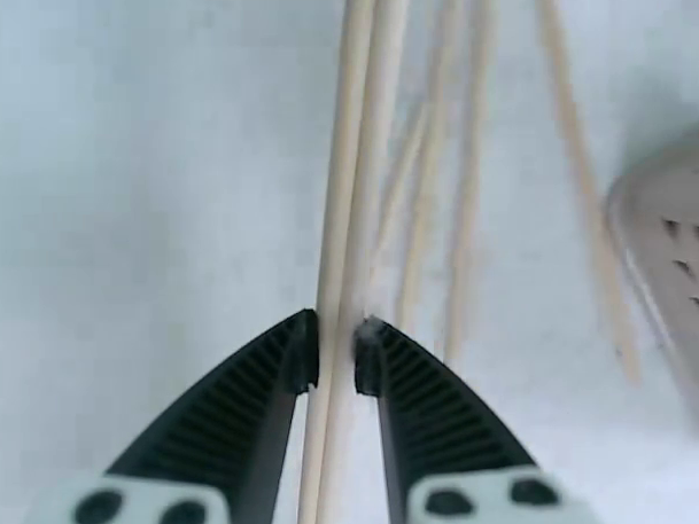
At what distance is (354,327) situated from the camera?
0.133m

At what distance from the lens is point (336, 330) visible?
0.134 m

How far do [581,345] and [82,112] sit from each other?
8.61 inches

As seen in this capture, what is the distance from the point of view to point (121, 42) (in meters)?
0.189

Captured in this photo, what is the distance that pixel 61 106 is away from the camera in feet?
0.627

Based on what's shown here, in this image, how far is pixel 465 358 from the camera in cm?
22.0

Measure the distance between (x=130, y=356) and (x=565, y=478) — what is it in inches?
7.63

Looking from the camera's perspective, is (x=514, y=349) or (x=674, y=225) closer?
(x=674, y=225)

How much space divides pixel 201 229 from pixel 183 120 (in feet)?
0.136

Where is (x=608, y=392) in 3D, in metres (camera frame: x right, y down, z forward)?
(0.112, 0.057, 0.227)

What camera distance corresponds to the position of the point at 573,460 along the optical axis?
23.2 centimetres

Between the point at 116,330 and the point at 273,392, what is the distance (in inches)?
4.93

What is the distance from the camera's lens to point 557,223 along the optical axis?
0.213 m

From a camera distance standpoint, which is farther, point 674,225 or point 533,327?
point 533,327

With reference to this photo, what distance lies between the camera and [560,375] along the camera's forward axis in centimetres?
22.4

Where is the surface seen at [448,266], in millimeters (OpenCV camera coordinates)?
(40, 2, 213)

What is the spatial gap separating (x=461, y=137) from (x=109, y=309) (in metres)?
0.154

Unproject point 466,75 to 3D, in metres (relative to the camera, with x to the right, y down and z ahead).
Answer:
(0.045, -0.072, 0.201)

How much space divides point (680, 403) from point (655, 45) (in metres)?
0.151

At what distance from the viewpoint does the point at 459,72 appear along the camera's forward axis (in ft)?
0.659
